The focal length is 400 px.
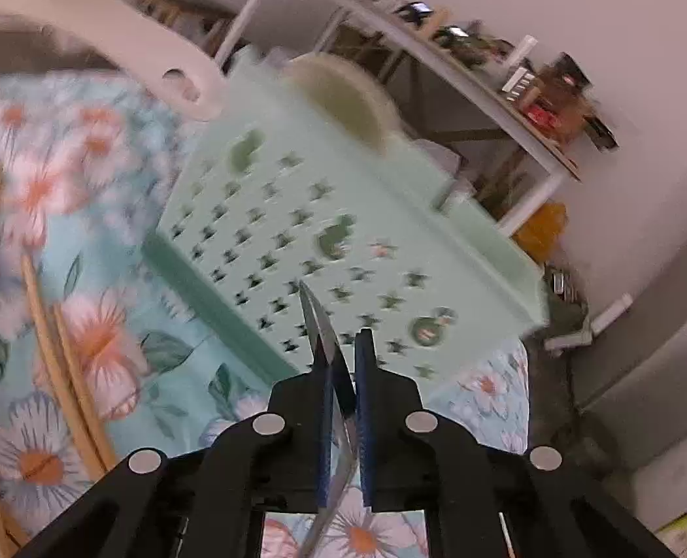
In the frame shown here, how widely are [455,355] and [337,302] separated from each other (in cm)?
8.1

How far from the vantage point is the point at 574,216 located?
6.436ft

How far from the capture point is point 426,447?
72 mm

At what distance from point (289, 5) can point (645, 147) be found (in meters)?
2.137

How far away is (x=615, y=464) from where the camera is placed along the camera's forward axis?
1.196m

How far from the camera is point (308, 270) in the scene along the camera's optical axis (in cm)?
24.8

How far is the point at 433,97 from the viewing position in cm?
198.2

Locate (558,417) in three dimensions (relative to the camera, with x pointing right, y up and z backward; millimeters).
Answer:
(970, -643, -1568)

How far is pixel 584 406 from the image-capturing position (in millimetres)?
1655

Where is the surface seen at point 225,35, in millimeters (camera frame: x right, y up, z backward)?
(-500, 1014, -1416)

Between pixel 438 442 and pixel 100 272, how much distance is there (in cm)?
22.0

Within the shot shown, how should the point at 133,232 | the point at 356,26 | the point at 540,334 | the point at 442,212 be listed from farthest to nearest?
the point at 540,334, the point at 356,26, the point at 442,212, the point at 133,232

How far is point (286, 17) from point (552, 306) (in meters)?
2.117

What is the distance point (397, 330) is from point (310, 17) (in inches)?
94.19

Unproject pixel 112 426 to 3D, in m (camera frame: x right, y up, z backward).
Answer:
(-0.111, -0.074, -0.164)

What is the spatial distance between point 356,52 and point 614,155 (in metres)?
1.492

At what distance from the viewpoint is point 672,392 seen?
1414 millimetres

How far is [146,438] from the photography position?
0.563ft

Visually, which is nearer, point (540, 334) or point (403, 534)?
point (403, 534)

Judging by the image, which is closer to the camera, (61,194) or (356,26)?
(61,194)

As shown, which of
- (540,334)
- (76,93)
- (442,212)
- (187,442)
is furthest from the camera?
(540,334)

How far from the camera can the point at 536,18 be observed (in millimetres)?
1730
